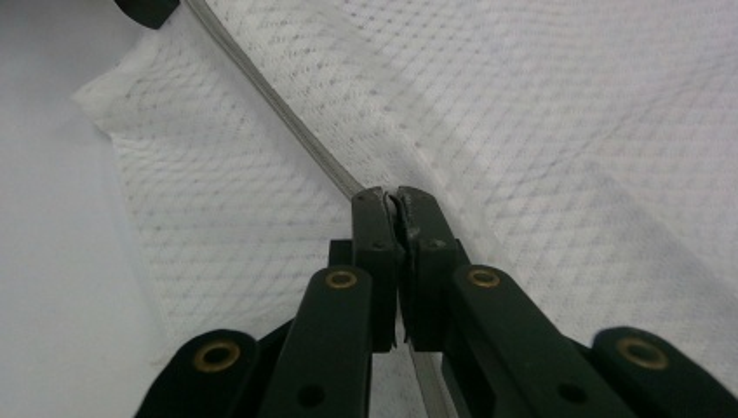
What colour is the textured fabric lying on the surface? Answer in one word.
White
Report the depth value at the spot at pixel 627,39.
0.148 meters
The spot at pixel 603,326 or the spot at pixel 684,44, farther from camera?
the spot at pixel 684,44
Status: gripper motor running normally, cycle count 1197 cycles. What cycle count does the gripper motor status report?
The status reports a count of 1197 cycles.
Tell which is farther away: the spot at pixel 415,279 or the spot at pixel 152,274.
the spot at pixel 152,274
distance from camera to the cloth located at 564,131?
0.137 meters
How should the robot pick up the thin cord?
Pinch it gently across its width
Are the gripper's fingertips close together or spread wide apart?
Close together
